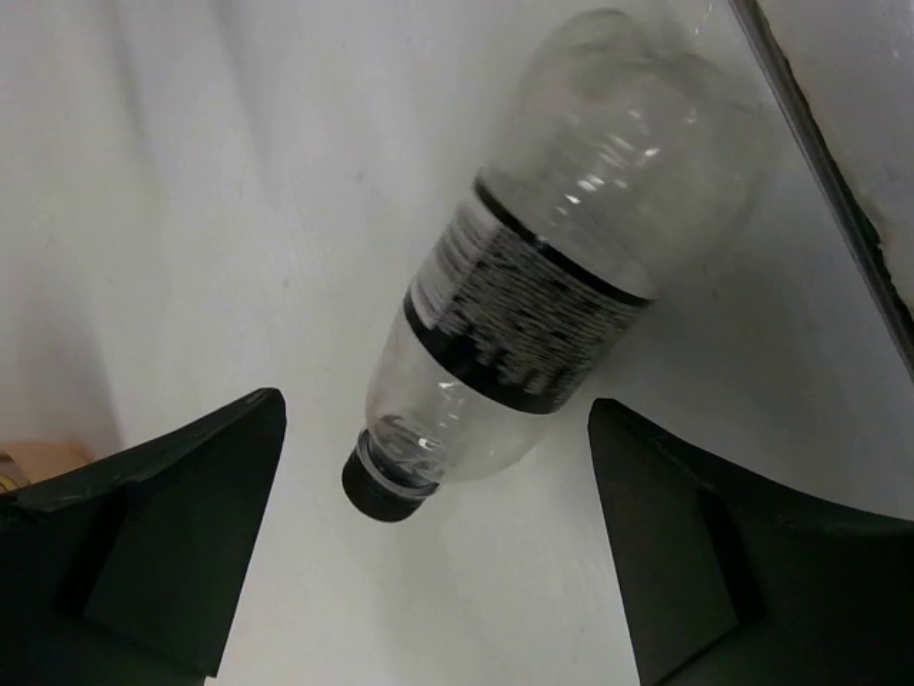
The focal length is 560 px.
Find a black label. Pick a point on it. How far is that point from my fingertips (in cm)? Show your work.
Where the fingertips would meet: at (434, 411), depth ≈ 14.9 cm
Black label: at (509, 315), depth ≈ 13.2 cm
Ahead = object depth - fingertip depth = 13.2 - 14.9 = -1.7 cm
Right of the fingertips ≈ 1.8 cm
Down from the fingertips ≈ -2.4 cm
Straight-line distance = √(ahead² + right² + down²) = √((-1.7)² + 1.8² + (-2.4)²) = 3.4 cm
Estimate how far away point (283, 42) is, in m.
0.24
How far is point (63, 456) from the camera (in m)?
0.35
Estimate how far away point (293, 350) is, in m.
0.25
